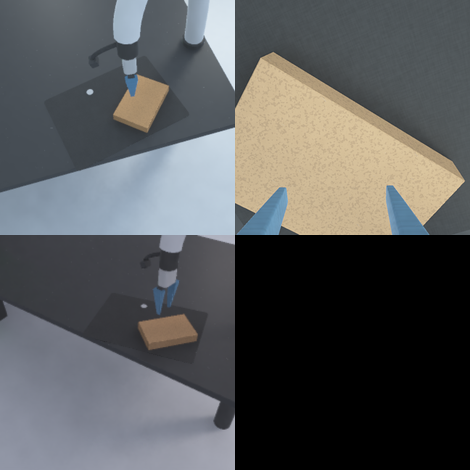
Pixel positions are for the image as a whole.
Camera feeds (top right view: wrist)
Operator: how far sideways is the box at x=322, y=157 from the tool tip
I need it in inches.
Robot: Approximately 0.6 inches to the left.
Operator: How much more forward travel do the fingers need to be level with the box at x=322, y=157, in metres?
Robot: 0.059 metres forward.
